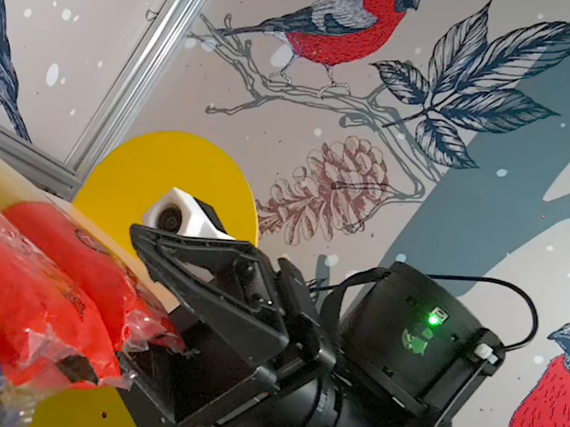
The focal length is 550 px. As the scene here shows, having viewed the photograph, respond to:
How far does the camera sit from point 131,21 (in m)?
0.77

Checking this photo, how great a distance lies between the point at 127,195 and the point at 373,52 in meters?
0.37

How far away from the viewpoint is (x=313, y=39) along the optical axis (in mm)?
795

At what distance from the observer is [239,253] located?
0.28m

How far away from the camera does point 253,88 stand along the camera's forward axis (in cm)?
79.7

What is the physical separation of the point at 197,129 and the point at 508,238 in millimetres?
391

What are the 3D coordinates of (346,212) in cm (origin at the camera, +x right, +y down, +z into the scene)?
(6.5, 0.2, 74.5)

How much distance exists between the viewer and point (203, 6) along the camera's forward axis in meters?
0.84

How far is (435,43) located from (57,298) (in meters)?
0.69

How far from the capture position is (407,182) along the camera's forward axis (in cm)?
74.3

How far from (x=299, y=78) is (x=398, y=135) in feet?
0.47

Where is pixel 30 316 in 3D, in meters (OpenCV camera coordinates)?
(-0.062, 0.024, 0.126)

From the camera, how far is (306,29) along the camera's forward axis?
2.621 ft

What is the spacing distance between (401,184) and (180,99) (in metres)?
0.31

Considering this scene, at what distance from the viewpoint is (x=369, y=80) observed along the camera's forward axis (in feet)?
2.53

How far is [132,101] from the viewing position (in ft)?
2.68

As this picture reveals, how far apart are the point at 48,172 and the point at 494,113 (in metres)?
0.53

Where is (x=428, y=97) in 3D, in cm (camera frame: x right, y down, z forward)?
(15.1, -12.2, 75.7)
